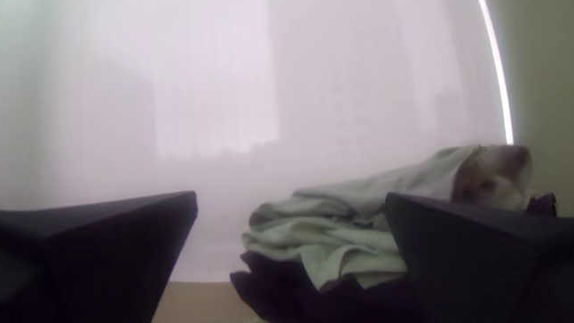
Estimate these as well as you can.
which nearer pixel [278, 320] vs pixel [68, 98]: Pixel [278, 320]
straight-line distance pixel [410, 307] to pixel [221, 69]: 63cm
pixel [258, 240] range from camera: 33cm
